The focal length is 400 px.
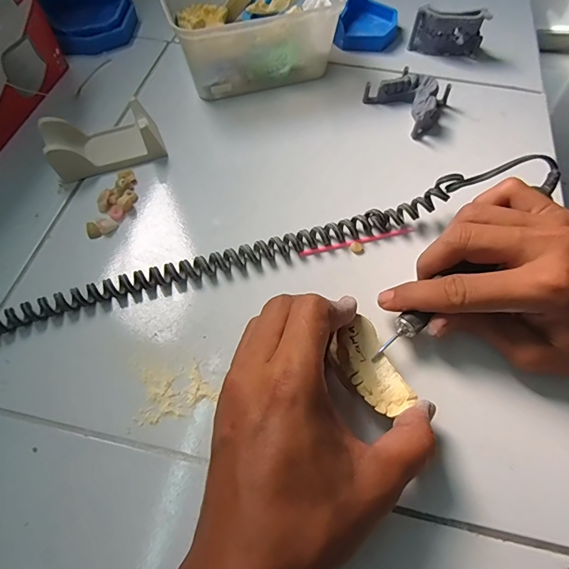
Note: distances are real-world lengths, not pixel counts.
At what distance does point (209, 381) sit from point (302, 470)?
0.343 ft

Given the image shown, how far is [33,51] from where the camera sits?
14.38 inches

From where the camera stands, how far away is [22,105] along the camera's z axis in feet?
1.173

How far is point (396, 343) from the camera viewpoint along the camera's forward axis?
27.1 cm

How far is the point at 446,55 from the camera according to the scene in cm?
43.6

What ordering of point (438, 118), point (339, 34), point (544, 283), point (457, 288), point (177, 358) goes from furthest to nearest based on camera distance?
point (339, 34), point (438, 118), point (177, 358), point (457, 288), point (544, 283)

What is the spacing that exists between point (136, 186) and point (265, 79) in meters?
0.167

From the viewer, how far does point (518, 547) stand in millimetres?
216

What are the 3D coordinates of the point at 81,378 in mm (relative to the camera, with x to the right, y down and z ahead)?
(-132, 61, 261)

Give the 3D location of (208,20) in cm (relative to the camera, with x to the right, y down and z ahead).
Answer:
(-8.1, -28.0, 42.6)

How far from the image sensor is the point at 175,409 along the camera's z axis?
25.1 cm

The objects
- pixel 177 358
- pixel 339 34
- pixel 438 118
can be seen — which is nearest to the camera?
pixel 177 358

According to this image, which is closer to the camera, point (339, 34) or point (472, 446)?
point (472, 446)

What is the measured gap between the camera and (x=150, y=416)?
250mm

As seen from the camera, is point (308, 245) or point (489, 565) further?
point (308, 245)

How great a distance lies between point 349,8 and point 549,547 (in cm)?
51.7

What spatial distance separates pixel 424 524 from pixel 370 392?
75 mm

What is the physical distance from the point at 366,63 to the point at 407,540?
1.417ft

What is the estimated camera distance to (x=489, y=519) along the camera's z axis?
8.77 inches

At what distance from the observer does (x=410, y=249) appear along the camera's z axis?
1.019 ft

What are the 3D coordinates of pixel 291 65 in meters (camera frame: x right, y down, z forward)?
(0.006, -0.212, 0.390)

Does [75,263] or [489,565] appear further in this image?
[75,263]

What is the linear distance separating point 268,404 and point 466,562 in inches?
5.59
